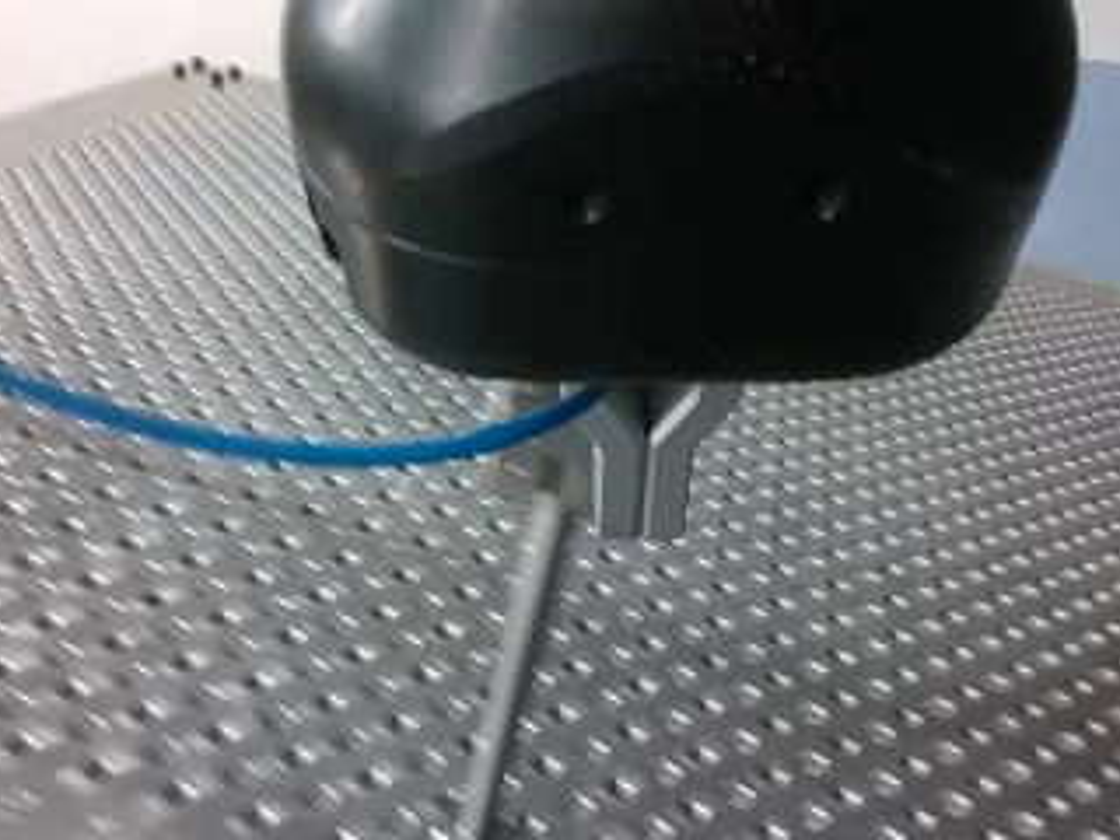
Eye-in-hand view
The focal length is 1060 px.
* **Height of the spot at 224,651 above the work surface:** 0 cm
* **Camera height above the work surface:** 21 cm
